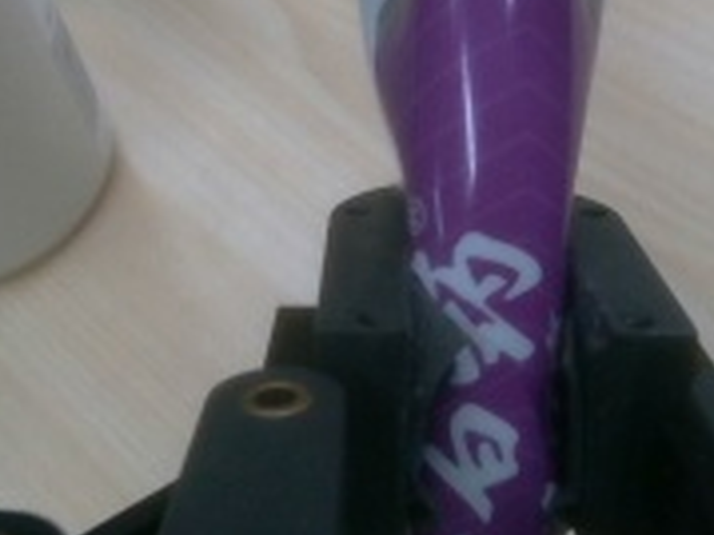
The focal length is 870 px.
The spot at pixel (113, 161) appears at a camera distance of 23 cm.
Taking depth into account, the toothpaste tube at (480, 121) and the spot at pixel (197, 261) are 14 cm apart.
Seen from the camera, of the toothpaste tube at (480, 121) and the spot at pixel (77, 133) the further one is the spot at pixel (77, 133).
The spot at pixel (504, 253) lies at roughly 8 cm from the camera.
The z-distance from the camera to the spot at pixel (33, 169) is 19 cm.
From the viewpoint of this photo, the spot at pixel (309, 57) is 24 cm away.
